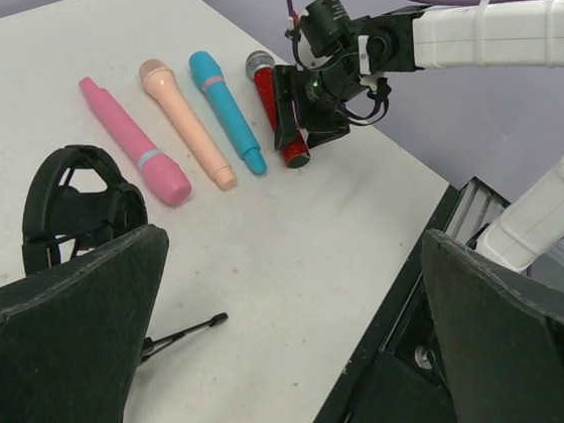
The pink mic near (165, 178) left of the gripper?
yes
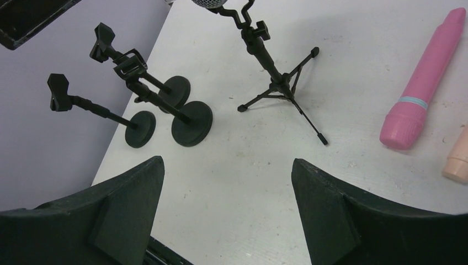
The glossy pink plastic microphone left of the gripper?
no
